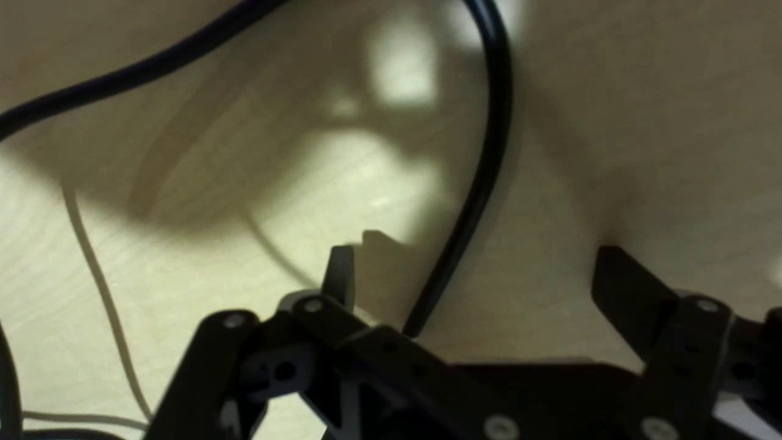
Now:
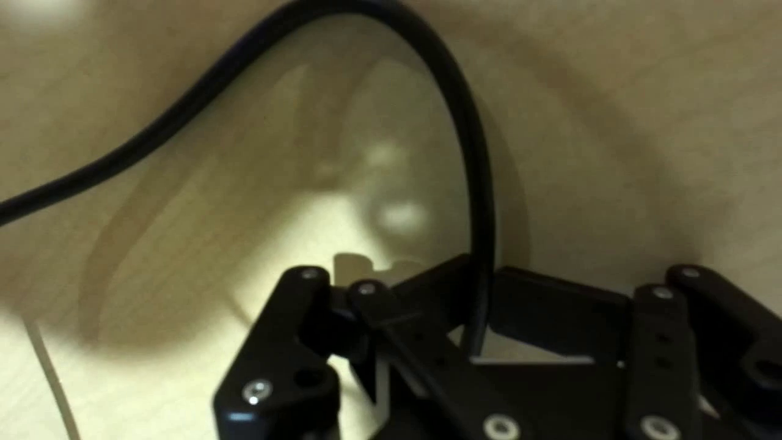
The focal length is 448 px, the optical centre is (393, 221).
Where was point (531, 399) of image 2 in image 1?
on the gripper
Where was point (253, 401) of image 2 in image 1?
on the gripper
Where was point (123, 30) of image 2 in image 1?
out of view
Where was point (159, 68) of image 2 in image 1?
out of view
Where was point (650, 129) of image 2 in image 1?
[727, 126]
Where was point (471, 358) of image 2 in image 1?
on the gripper
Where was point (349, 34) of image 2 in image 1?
out of view
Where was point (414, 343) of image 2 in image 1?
on the gripper
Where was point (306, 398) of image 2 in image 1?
on the gripper
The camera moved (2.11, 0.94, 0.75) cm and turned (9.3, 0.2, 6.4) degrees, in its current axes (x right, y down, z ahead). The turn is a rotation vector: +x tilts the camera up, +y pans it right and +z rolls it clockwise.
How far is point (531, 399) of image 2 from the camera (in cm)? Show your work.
Same point in image 1: it moves with the camera, so can't triangulate
Depth ≈ 7.5 cm
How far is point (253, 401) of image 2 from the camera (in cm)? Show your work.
Same point in image 1: it moves with the camera, so can't triangulate
Depth ≈ 8.3 cm
